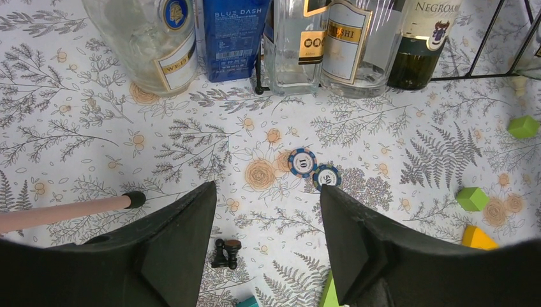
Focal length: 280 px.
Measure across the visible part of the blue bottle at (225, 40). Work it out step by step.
True size ≈ 5.7 cm
Opposite edges: (205, 40), (259, 40)
Size in pixels = 259 - 205 = 54 px
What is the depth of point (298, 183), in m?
0.367
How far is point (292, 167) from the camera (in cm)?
36.6
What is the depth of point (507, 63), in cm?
47.5
